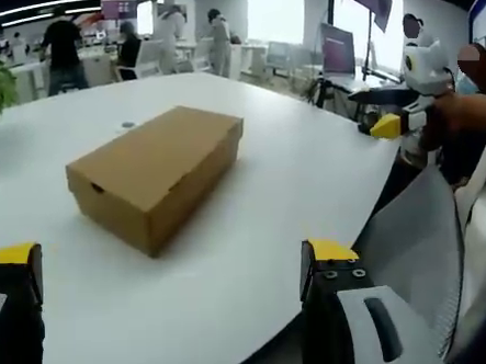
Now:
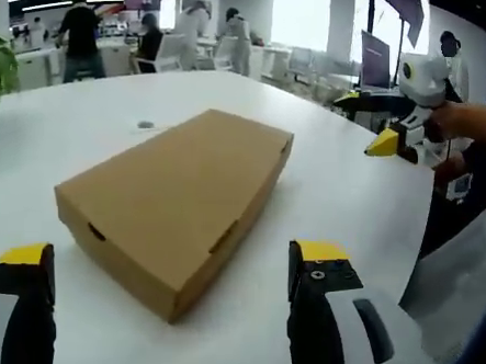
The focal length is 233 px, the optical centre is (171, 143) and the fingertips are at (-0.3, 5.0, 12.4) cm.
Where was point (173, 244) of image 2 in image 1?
[146, 187]
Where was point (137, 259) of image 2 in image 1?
[122, 197]
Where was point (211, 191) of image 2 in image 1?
[172, 157]
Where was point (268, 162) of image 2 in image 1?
[216, 138]
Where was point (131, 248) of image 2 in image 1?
[118, 192]
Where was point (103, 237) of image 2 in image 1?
[102, 189]
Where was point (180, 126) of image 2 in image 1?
[153, 120]
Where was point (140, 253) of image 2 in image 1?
[125, 194]
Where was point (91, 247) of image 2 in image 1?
[91, 207]
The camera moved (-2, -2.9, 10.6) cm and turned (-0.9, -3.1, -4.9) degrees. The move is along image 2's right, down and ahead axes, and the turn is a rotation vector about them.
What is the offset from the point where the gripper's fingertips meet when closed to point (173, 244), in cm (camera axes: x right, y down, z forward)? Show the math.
In image 1: (146, 187)
Lens distortion: too large to triangulate
Depth by eye: about 15.8 cm
Right of the camera: about 0.1 cm
Down from the camera: about 7.3 cm
From the fingertips = (right, down, depth) - fingertips = (0.1, 7.3, 15.8) - (-0.3, 5.0, 12.4) = (0.4, 2.3, 3.4) cm
Between the fingers? no
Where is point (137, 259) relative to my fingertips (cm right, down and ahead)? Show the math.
In image 1: (122, 197)
Lens distortion: too large to triangulate
Depth by eye: about 14.5 cm
Right of the camera: about -2.4 cm
Down from the camera: about 8.0 cm
From the fingertips = (right, down, depth) - fingertips = (-2.4, 8.0, 14.5) - (-0.3, 5.0, 12.4) = (-2.1, 3.0, 2.1) cm
Between the fingers? no
